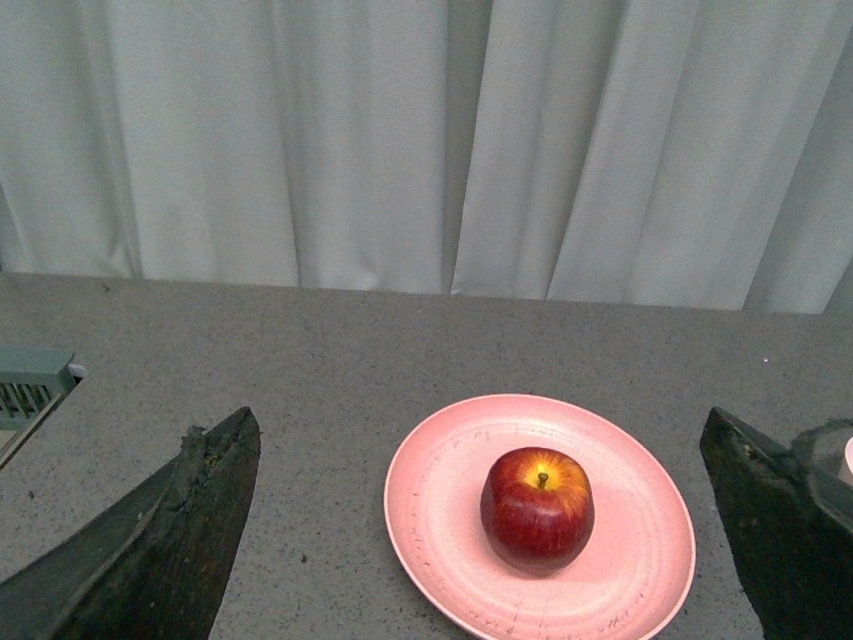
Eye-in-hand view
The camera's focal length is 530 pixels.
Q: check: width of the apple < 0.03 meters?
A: No
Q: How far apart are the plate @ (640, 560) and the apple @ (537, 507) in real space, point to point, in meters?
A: 0.112
